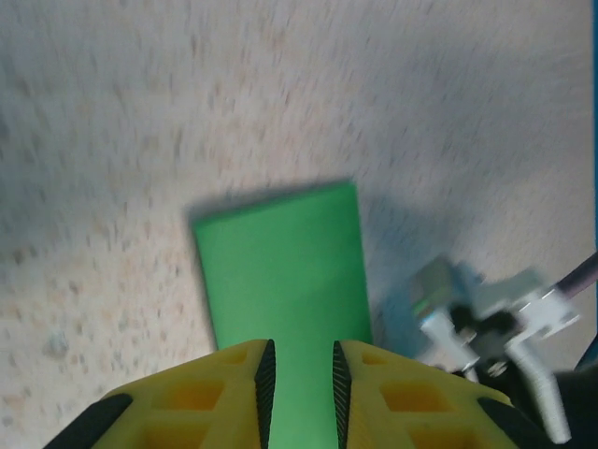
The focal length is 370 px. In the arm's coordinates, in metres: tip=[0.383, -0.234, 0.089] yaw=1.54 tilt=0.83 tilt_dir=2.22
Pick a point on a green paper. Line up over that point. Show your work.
Green paper: pixel (283, 259)
Spot straight below the gripper: (190, 308)
Error right in the image: about 0.046 m
Error up in the image: about 0.018 m
Image right, in the arm's axes = (cos(yaw), sin(yaw)) = (cos(1.54), sin(1.54)) = (0.031, 1.000)
Image up, in the arm's axes = (-sin(yaw), cos(yaw)) = (-1.000, 0.031)
Move = error right * image right + error up * image up = 0.046 * (0.031, 1.000) + 0.018 * (-1.000, 0.031) = (-0.017, 0.047) m
New position = tip + move = (0.383, -0.234) + (-0.017, 0.047) = (0.366, -0.187) m
Distance to move = sqrt((-0.017)^2 + 0.047^2) = 0.050 m
Lined up before moving (within 0.02 m)? 0.050 >= 0.02, so no
